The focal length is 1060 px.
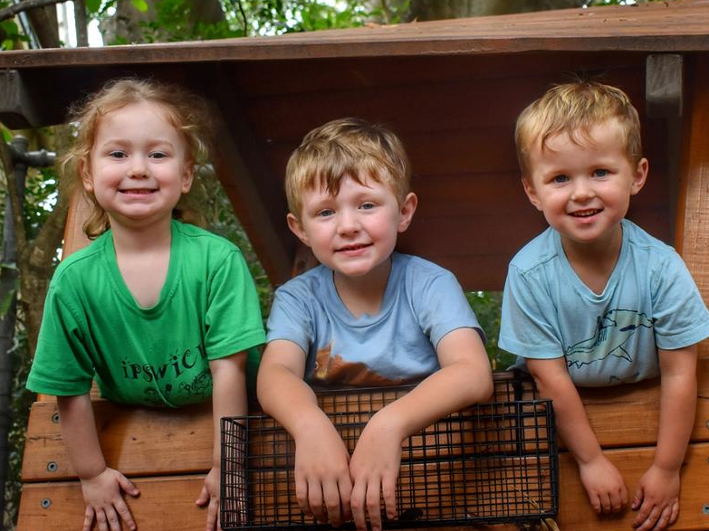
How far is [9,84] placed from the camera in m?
2.61

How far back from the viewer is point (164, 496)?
2.51 metres

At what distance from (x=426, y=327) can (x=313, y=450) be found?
473 millimetres

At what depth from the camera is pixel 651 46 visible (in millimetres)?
2261

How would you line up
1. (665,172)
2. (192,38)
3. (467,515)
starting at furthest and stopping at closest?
(192,38) → (665,172) → (467,515)

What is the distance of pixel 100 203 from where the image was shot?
259 centimetres

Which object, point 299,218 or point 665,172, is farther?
point 665,172

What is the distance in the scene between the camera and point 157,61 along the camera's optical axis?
2.41 meters

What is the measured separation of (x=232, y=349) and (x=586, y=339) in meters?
0.81

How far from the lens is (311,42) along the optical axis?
236 cm

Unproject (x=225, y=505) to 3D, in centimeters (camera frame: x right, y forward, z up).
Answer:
(-28, 233, -52)

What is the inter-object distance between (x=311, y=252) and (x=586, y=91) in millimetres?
1540

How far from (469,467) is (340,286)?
1.93 feet

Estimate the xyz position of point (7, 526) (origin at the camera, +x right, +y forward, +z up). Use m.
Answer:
(-1.56, 4.89, -1.17)

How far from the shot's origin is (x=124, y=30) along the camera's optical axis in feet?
20.5

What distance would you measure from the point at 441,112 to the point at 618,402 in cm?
132

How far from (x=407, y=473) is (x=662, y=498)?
558mm

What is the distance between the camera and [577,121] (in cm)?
235

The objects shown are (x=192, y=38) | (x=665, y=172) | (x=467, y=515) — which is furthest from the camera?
(x=192, y=38)

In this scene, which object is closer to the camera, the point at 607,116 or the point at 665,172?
the point at 607,116

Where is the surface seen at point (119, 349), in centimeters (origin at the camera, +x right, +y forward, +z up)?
(-55, 253, -20)

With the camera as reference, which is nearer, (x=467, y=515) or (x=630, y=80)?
(x=467, y=515)

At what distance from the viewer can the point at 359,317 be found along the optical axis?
259cm
